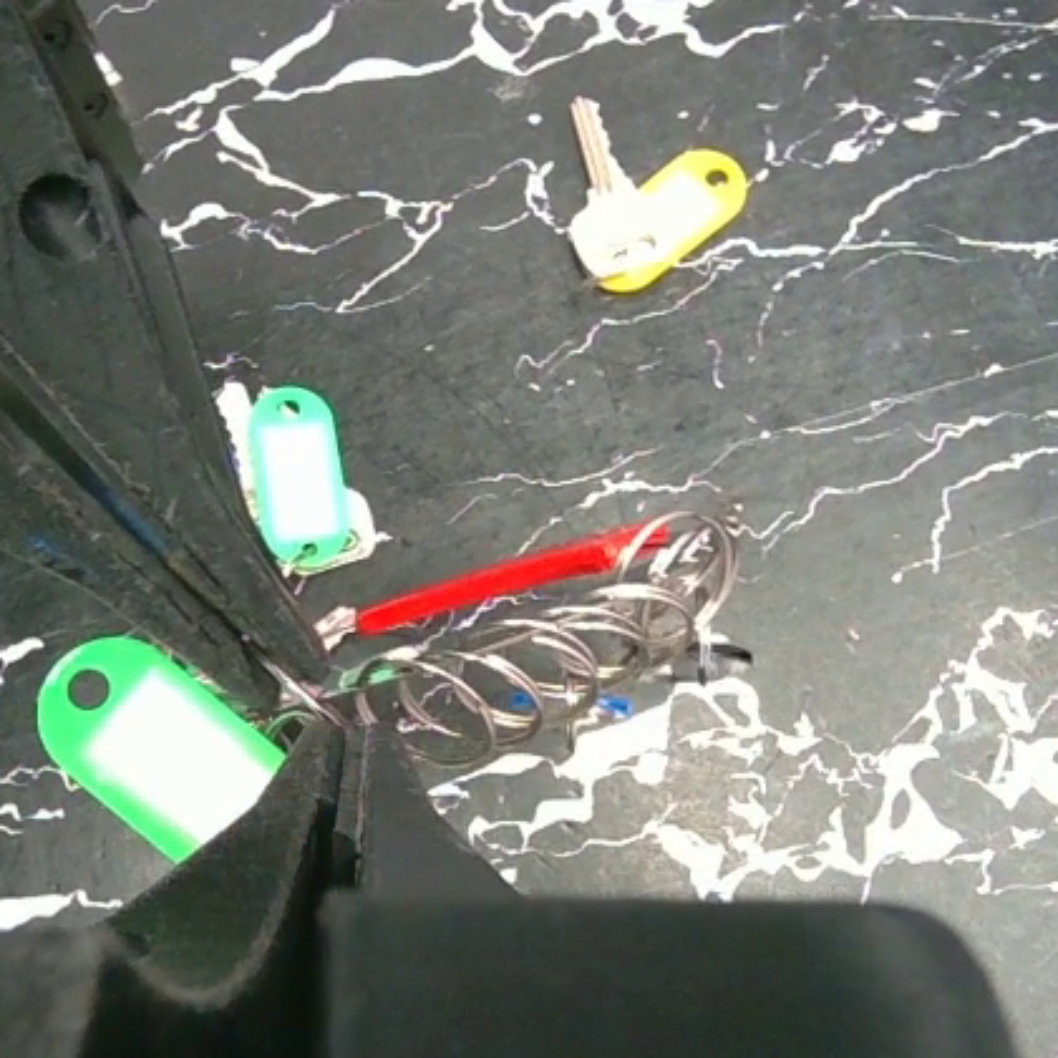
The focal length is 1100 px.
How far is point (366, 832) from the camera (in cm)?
9.9
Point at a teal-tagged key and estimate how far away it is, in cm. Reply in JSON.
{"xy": [303, 515], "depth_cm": 27.4}
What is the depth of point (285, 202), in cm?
29.6
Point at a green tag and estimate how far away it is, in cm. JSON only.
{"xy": [177, 767], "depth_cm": 15.4}
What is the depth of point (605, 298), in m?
0.284
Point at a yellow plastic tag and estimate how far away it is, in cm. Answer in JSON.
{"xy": [696, 190], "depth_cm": 28.2}
